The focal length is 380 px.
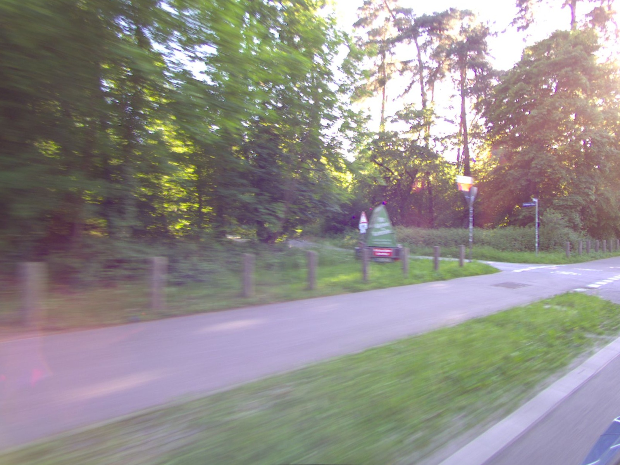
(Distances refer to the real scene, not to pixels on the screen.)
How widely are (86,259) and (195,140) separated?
6334 millimetres

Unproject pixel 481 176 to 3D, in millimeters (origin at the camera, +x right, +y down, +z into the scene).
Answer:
(17061, -5330, 37791)

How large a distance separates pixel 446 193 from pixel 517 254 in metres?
23.4

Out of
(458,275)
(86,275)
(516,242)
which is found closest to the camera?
(86,275)

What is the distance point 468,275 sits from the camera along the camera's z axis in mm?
11441

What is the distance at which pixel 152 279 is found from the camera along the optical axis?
7.73m

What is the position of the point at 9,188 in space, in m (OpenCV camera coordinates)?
(-4.88, -0.69, 6.34)

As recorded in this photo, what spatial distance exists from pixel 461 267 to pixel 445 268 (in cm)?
76

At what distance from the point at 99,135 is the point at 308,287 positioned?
6790mm

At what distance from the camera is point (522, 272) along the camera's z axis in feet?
42.7

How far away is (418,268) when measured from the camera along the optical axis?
1134cm

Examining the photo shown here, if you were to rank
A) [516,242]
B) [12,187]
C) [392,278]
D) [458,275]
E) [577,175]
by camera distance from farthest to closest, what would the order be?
[577,175] → [516,242] → [458,275] → [392,278] → [12,187]

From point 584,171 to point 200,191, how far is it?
2432cm

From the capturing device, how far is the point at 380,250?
13.2 m

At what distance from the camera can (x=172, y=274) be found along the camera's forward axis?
25.3 ft

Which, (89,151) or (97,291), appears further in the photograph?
(89,151)

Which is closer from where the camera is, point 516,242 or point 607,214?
point 516,242

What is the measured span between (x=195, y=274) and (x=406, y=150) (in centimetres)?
2823

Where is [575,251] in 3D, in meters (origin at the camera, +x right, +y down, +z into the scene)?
(14.49, 0.98, 20.77)

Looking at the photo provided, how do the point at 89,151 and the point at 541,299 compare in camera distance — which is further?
the point at 89,151

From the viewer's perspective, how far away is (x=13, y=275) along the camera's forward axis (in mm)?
7446

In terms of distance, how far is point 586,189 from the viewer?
2450cm

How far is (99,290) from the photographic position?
22.8 feet
